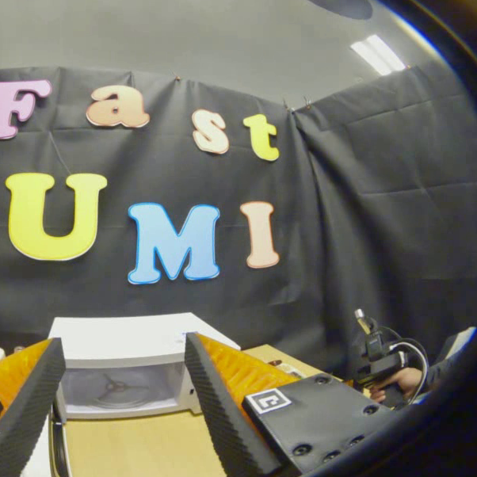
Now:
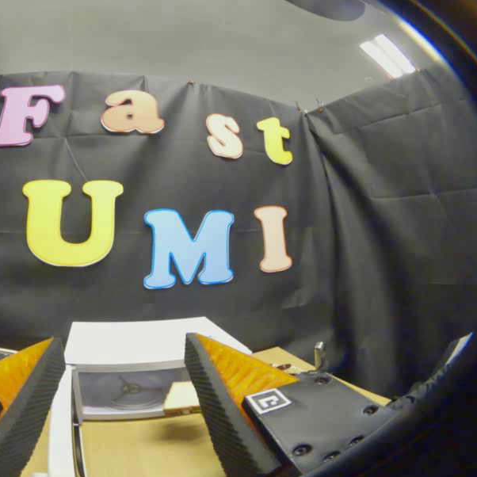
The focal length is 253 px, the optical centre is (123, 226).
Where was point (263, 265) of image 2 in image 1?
[250, 261]
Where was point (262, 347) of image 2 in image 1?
[252, 344]
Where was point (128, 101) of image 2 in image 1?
[114, 95]
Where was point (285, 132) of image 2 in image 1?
[272, 129]
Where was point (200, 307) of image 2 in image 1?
[186, 302]
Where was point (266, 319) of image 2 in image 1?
[254, 316]
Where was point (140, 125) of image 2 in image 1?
[125, 119]
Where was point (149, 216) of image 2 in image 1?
[133, 210]
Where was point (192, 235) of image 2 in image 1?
[177, 230]
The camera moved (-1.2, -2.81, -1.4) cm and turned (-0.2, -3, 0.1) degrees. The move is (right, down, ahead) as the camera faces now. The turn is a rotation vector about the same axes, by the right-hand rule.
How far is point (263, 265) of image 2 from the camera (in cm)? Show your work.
In image 1: (250, 261)
Lens distortion: too large to triangulate
Depth by eye ≈ 94.5 cm
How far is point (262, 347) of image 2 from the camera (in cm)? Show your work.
In image 1: (252, 344)
Lens distortion: too large to triangulate
Depth by eye ≈ 86.7 cm
